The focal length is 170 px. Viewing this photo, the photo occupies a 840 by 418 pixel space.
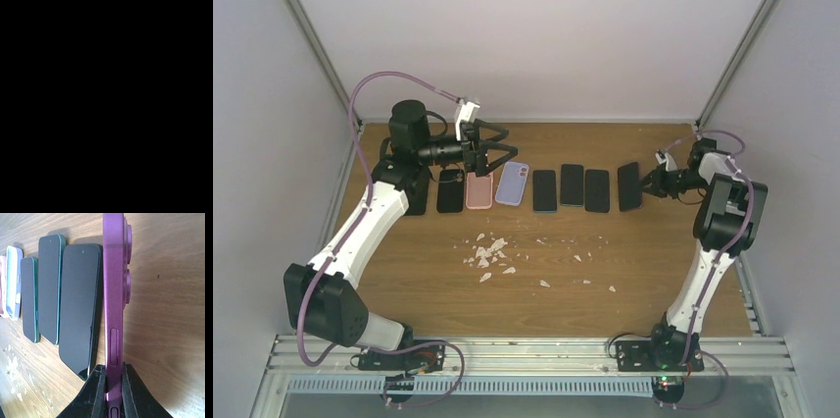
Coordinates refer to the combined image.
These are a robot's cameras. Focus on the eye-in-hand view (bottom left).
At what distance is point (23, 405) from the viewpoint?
408 millimetres

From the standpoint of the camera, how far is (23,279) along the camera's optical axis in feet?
1.030

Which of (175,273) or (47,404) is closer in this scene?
(175,273)

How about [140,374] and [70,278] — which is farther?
[70,278]

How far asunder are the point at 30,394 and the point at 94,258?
0.337 meters

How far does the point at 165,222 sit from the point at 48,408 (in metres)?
0.320

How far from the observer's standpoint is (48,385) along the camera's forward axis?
0.285m

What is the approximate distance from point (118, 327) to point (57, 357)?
0.207m

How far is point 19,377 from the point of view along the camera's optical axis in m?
0.420

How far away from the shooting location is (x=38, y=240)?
0.904 ft

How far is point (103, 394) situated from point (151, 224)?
0.118 m

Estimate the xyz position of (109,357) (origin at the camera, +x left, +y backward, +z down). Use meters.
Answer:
(-0.003, -0.072, 0.018)

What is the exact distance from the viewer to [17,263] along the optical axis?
33.2 centimetres

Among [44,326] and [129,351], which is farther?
[44,326]

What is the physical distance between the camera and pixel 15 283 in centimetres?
37.2

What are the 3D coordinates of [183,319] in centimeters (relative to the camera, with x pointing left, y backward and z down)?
(-5.3, -10.7, 0.2)

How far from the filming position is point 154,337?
12.5 cm
